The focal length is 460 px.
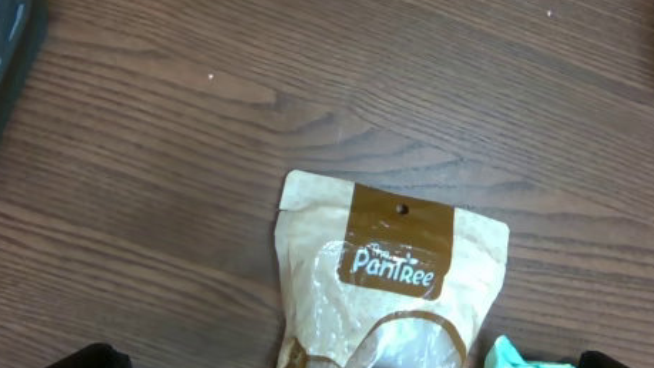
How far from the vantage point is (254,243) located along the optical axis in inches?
11.89

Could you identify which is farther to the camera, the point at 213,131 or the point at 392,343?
the point at 213,131

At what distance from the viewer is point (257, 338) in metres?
0.30

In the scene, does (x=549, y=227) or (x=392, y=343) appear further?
(x=549, y=227)

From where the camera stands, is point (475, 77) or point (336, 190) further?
point (475, 77)

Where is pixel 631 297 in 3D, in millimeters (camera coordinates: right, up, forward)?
(218, -81, 315)

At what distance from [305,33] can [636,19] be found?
0.794 ft

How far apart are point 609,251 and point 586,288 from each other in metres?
0.03

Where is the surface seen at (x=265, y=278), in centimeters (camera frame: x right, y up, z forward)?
(-4.0, -6.2, 30.1)

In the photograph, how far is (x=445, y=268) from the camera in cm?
28.7

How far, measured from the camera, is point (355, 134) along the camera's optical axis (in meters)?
0.31

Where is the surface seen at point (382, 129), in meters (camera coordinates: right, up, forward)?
(0.038, 0.037, 0.314)

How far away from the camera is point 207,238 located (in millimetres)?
300

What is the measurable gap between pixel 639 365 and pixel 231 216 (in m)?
0.30

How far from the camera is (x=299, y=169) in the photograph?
30.8 centimetres

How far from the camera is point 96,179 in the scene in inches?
11.79

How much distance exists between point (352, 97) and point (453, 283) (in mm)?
138

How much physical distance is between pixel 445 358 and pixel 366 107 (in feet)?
0.56

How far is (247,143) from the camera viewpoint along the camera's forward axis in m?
0.31

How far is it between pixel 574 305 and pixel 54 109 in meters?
0.37

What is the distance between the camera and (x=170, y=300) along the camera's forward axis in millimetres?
296
